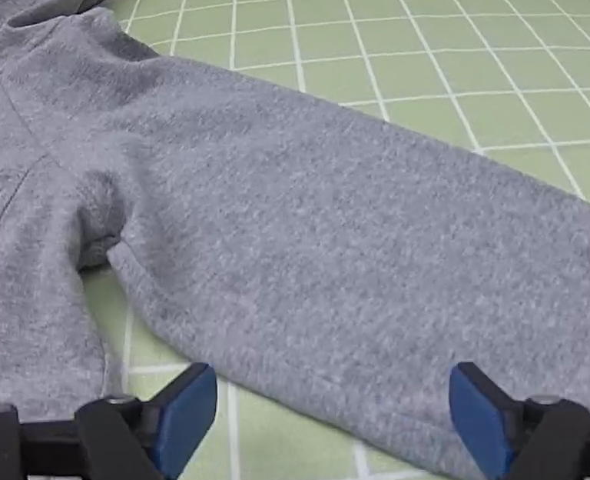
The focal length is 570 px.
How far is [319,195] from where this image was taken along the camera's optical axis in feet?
0.802

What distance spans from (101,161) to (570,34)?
29.7cm

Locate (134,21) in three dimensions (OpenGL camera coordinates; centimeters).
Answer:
(-11.7, 15.5, -38.0)

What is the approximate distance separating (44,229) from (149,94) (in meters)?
0.121

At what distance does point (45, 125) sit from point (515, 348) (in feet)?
0.807

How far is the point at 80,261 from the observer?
0.709ft

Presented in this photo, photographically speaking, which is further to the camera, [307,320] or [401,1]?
[401,1]

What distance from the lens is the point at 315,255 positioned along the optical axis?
0.729ft

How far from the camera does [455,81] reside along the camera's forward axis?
0.296 metres

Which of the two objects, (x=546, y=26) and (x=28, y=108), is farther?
(x=546, y=26)

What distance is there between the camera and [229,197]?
248 mm

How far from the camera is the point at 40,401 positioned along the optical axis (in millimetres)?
172

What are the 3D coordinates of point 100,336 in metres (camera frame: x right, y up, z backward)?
(-0.069, -0.034, -0.194)

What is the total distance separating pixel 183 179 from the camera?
0.840 feet

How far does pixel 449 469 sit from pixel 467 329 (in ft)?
0.173

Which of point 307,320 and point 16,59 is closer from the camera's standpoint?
point 307,320

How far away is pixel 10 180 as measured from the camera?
24.4 cm

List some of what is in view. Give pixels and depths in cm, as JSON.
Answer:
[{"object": "sleeve", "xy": [403, 268], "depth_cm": 21.5}]
